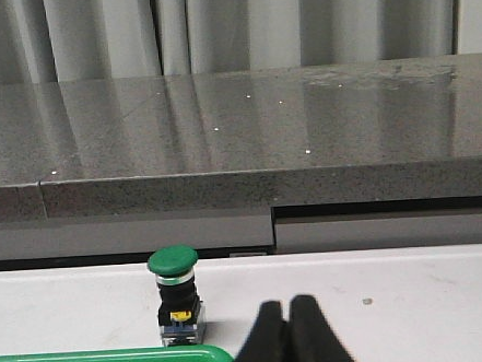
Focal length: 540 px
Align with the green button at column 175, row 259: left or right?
left
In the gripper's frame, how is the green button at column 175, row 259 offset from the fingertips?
8.8 cm to the left, 12.3 cm down, 27.1 cm forward
